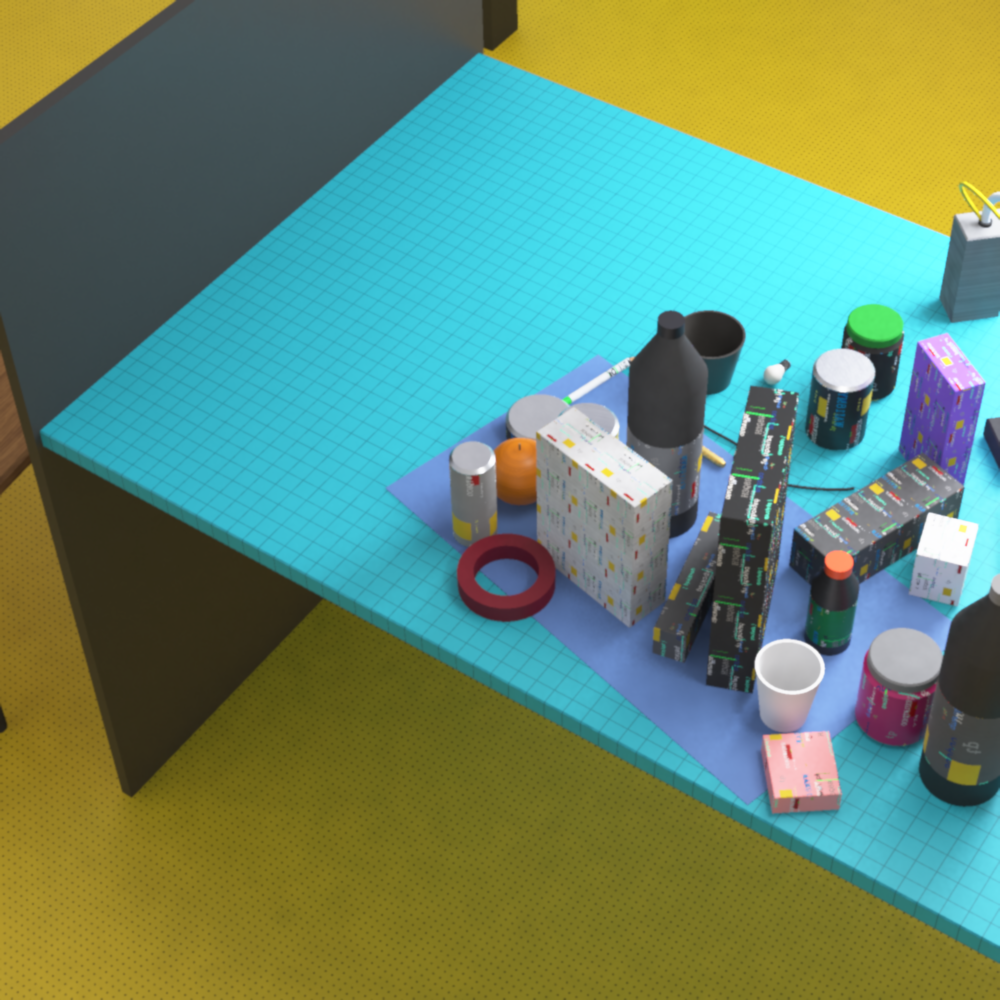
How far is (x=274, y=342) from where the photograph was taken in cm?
266.5

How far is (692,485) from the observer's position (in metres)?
2.371

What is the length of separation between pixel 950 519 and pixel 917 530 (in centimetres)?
4.9

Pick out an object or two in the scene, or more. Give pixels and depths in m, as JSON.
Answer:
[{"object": "pen", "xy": [598, 381], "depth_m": 2.589}, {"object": "can", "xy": [839, 399], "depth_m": 2.442}]

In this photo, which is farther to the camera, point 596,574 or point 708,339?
point 708,339

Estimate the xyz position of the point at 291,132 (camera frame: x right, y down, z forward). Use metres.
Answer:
(-0.281, -0.496, 2.758)

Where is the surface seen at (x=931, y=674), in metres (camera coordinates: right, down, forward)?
(0.451, 0.183, 2.140)

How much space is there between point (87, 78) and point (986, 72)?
2.535 meters

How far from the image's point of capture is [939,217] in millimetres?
4037

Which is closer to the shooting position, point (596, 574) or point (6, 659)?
point (596, 574)

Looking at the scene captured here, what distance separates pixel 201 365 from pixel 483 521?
0.491 meters

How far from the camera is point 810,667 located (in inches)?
86.97

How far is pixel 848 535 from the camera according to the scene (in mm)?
2329

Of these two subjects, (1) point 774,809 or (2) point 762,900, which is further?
(2) point 762,900

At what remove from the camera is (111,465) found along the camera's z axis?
2522 millimetres

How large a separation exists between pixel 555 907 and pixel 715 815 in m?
0.291

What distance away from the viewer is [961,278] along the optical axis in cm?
260.4

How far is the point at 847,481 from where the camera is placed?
8.127ft
